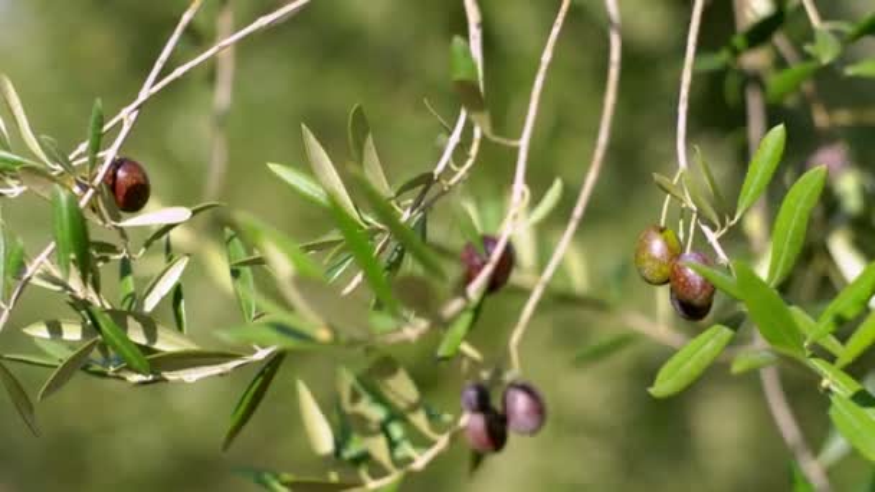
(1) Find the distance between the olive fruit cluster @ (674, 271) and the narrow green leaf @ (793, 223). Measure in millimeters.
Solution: Around 45 mm.
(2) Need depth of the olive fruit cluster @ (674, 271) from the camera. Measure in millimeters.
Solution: Around 634 mm.
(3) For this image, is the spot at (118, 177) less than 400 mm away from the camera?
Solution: No.
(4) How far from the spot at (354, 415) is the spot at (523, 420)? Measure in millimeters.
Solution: Around 103 mm.
